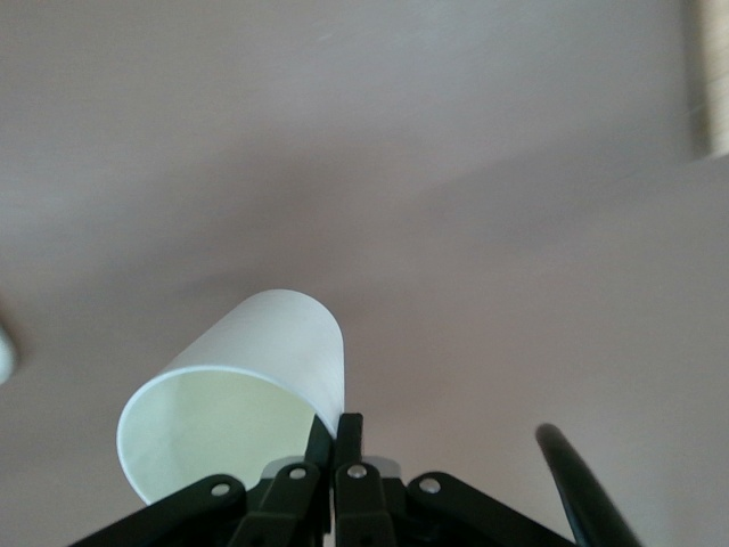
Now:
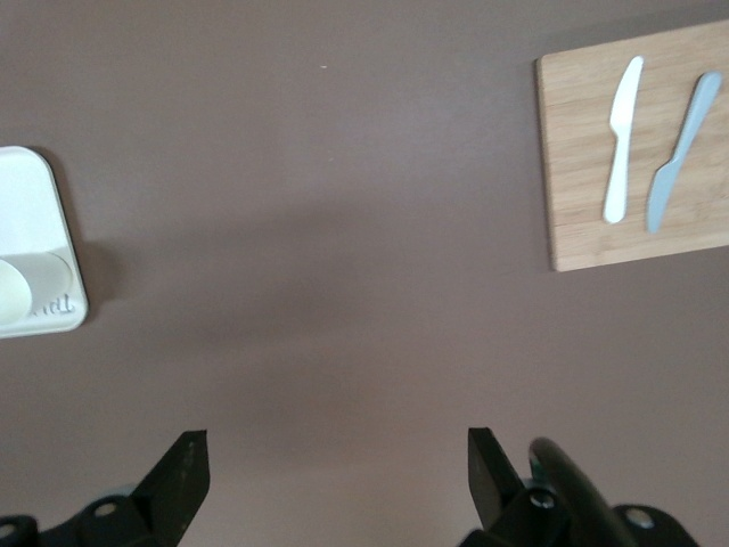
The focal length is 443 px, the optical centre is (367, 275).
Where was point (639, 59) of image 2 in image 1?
out of view
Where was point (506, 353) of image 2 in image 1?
[631, 297]
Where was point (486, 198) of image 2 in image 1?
[588, 58]
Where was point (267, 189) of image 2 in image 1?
[225, 112]
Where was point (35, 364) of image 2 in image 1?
out of view
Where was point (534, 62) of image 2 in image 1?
out of view
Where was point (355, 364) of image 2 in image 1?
[414, 353]
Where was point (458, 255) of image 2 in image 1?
[549, 163]
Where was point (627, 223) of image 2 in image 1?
out of view
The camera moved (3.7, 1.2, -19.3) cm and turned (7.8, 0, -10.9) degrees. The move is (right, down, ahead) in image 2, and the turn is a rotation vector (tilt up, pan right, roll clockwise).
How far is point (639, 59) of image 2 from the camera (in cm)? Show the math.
Match in image 1: out of view, so can't triangulate
Estimated depth ≈ 46.4 cm
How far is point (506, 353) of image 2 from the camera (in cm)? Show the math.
Match in image 1: (631, 297)
Lens distortion: small
With the camera's turn undone = (631, 297) rotated by (-7.8, 0, 10.9) degrees = (622, 409)
Parallax in x = 622 - 506 = 116 px
Pixels from centre = 622 - 367 = 255 px
Depth = (focal length * move right - pixels from centre * move ahead) / parallax = (443 * 3.7 - 255 * (-19.3)) / 116 = (1639.1 - (-4921.5)) / 116 = 6560.6 / 116 = 56.6 cm
